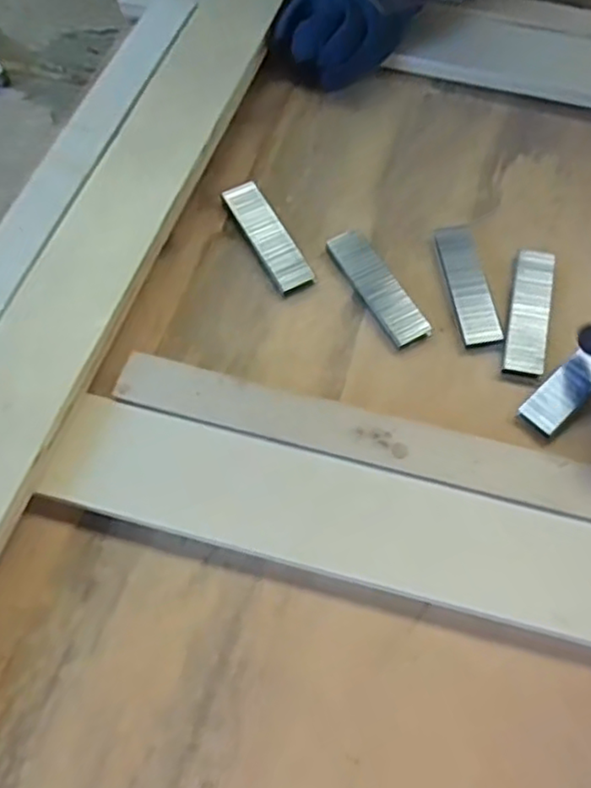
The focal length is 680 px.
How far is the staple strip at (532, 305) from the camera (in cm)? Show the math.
Opposite edges: (537, 251), (522, 375)
True size ≈ 9.1 cm
Apparent size = √((537 − 522)² + (375 − 251)²) = 125 px
Depth = focal length × true size ÷ apparent size = 680 × 9.1 ÷ 125 = 49.5 cm
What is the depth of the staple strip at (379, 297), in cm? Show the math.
Opposite edges: (339, 234), (416, 341)
True size ≈ 9.8 cm
Apparent size = √((416 − 339)² + (341 − 234)²) = 132 px
Depth = focal length × true size ÷ apparent size = 680 × 9.8 ÷ 132 = 50.5 cm
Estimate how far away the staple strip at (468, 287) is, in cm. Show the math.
Opposite edges: (450, 227), (485, 345)
True size ≈ 9.1 cm
Apparent size = √((485 − 450)² + (345 − 227)²) = 123 px
Depth = focal length × true size ÷ apparent size = 680 × 9.1 ÷ 123 = 50.3 cm
